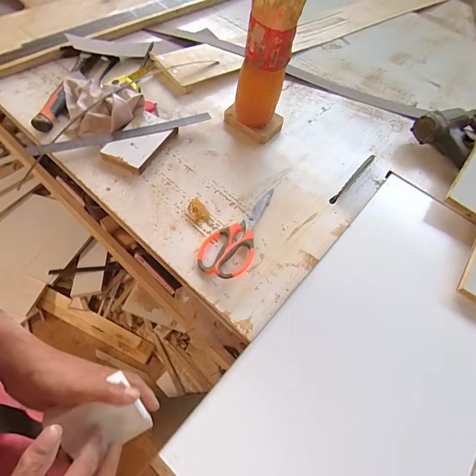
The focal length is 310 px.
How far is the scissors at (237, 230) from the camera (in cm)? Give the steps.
Edge pixels: (198, 251), (272, 195)
Actual size across the line of sight: about 15.3 cm
Size in the image = sqrt((272 - 198)^2 + (251 - 195)^2) = 93 px
Distance from the camera = focal length * actual size / size in the image = 310 * 15.3 / 93 = 51.0 cm
